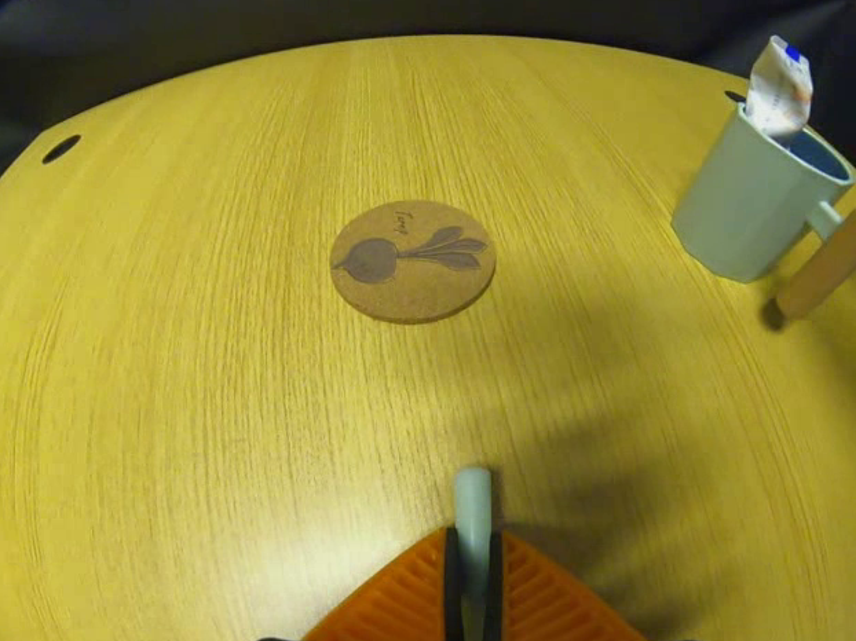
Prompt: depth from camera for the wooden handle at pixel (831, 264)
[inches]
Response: 6.3 inches.

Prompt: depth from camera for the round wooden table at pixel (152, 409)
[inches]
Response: 6.2 inches.

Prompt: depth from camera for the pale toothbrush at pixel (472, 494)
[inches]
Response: 5.8 inches.

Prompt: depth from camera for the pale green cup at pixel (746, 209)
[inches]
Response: 7.4 inches.

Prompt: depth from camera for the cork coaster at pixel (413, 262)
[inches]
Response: 7.9 inches.

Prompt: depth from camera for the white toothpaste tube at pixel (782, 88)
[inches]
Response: 5.8 inches.

